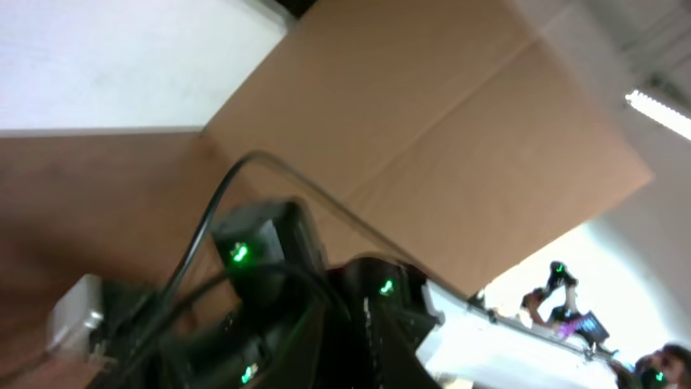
what is distance of point x=542, y=217 to the camera
Use mm. Reply in plain English. Answer: Its depth is about 832 millimeters.
Does point x=271, y=76 sit beyond the 2000 millimeters mark from the camera? Answer yes or no. Answer: No
I'm checking: point x=31, y=236 further than 220 millimeters from the camera? Answer yes or no. Answer: Yes
How far is point x=315, y=349 away from point x=17, y=332, in mm? Reply in plain English. Answer: approx 496 millimeters
Do you think point x=17, y=332 or point x=661, y=156 is closer to the camera? Reply in plain English. Answer: Point x=17, y=332 is closest.
I'm trying to tell which is farther from the camera, point x=245, y=32 or point x=315, y=349. Reply in plain English. Answer: Probably point x=245, y=32.
